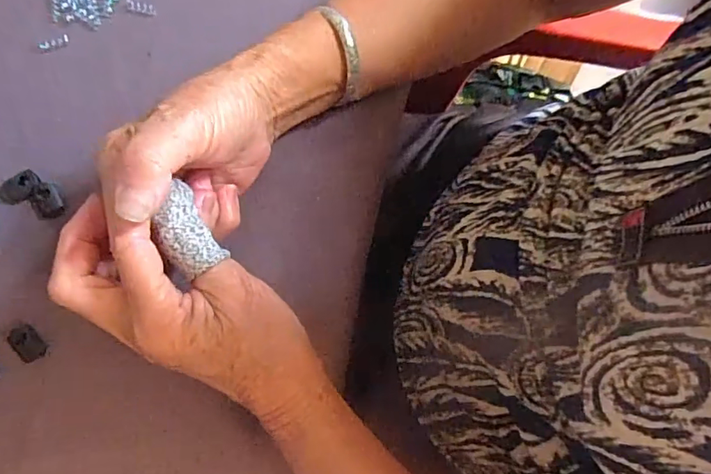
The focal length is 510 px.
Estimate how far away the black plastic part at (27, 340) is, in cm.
29.1
